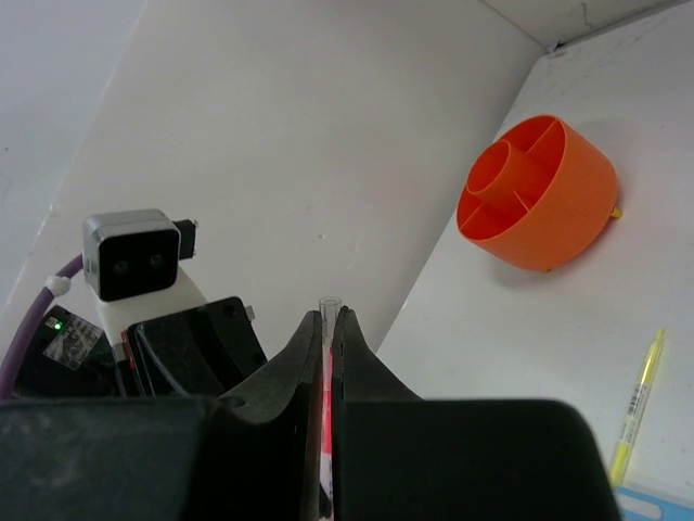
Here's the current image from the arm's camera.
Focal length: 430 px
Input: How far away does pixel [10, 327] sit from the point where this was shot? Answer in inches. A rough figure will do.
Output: 25
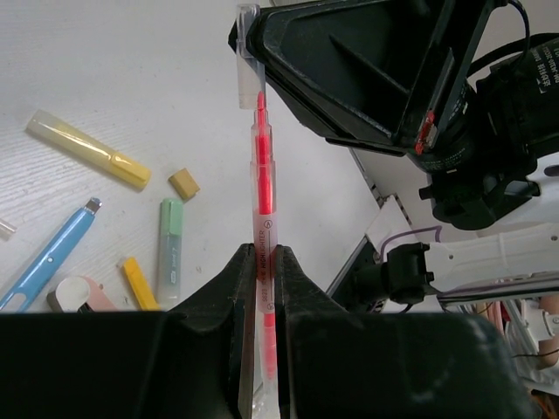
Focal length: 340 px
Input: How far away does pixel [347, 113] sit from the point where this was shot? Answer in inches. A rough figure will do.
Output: 6
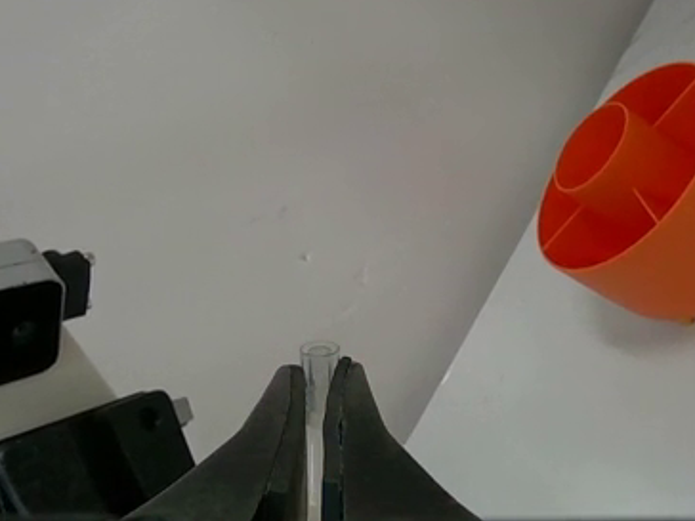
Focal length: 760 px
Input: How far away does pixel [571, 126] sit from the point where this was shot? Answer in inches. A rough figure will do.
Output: 30
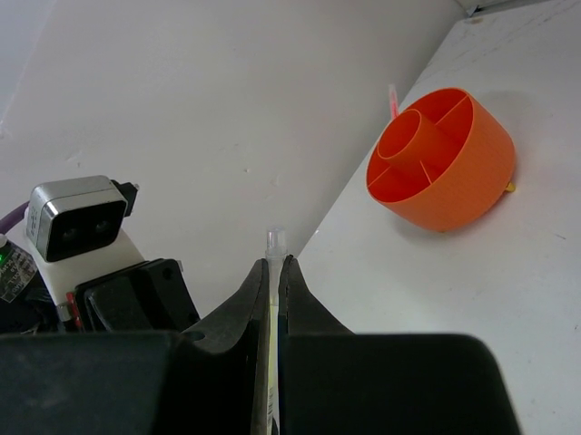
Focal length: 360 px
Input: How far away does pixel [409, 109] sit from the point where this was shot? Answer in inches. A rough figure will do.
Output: 17
